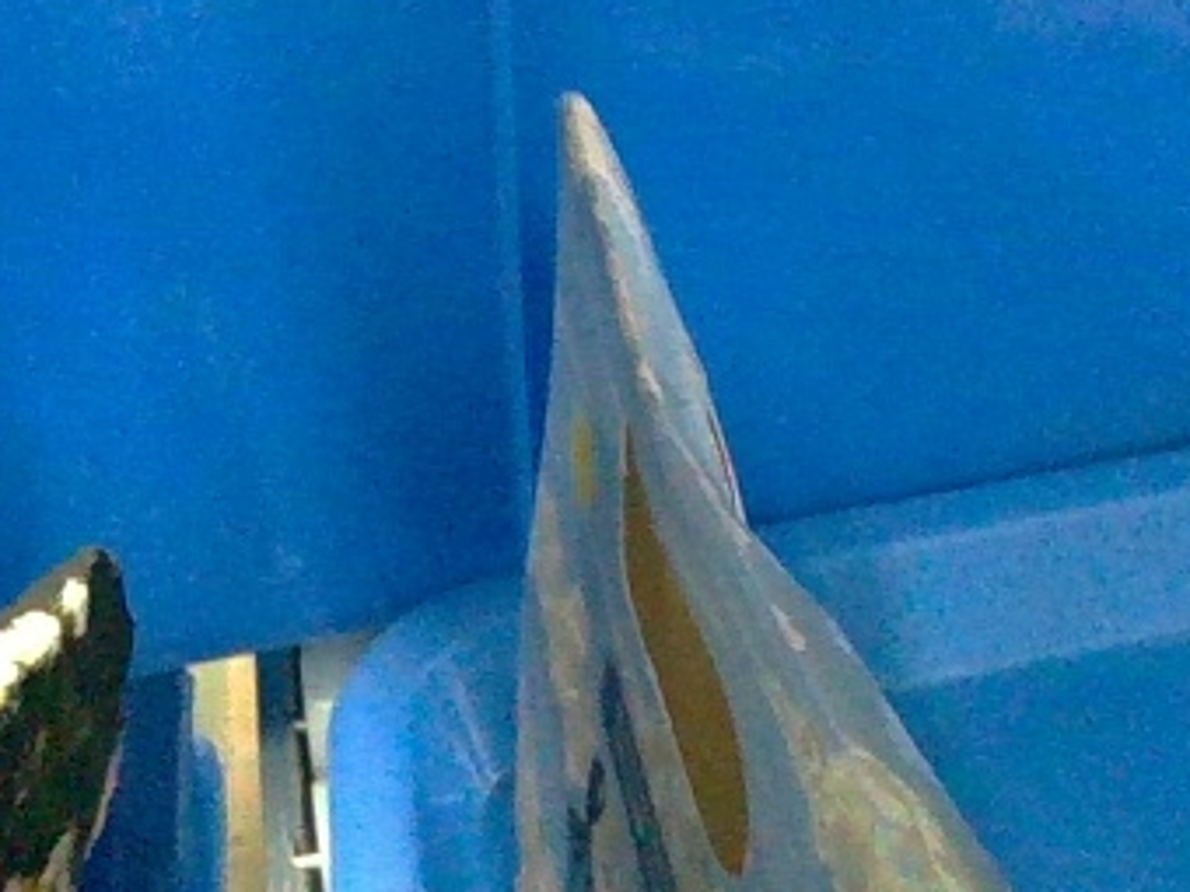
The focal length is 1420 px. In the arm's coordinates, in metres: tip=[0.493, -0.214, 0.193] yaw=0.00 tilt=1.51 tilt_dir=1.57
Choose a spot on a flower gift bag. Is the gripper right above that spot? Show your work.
Flower gift bag: at (684, 837)
Going straight down, the gripper lands at: (723, 609)
Gap right in the picture ~ -0.002 m
Gap up in the picture ~ 0.001 m
Picture right, in the arm's axes = (cos(yaw), sin(yaw)) = (cos(0.00), sin(0.00)) = (1.000, 0.000)
Picture up, in the arm's axes = (-sin(yaw), cos(yaw)) = (0.000, 1.000)
Move = gap right * picture right + gap up * picture up = -0.002 * (1.000, 0.000) + 0.001 * (0.000, 1.000) = (-0.002, 0.001) m
Goal = tip + move = (0.493, -0.214) + (-0.002, 0.001) = (0.491, -0.213) m
Distance to move = sqrt((-0.002)**2 + 0.001**2) = 0.002 m
Lined up (within 0.02 m)? 0.002 < 0.02, so yes
